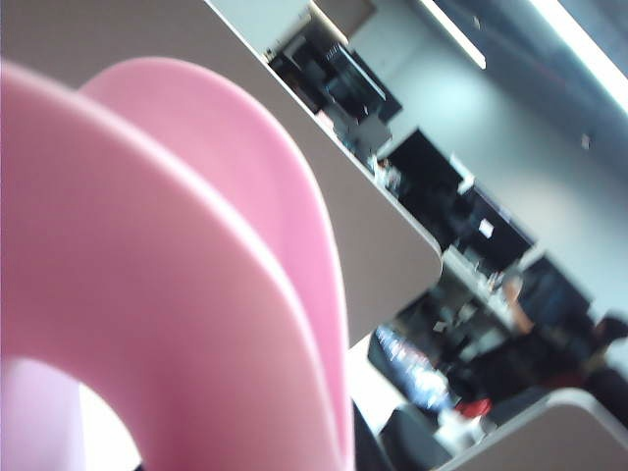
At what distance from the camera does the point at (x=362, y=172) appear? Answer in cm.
Estimated at 48.4 centimetres.
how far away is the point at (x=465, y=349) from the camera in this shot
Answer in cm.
Approximately 328.8 centimetres.
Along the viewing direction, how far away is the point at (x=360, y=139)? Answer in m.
That's 3.745 metres.
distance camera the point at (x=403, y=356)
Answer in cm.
The depth is 110.0 centimetres.
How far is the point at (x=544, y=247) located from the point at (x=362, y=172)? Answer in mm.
About 4496 millimetres apart.
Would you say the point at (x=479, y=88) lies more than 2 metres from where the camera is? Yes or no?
yes
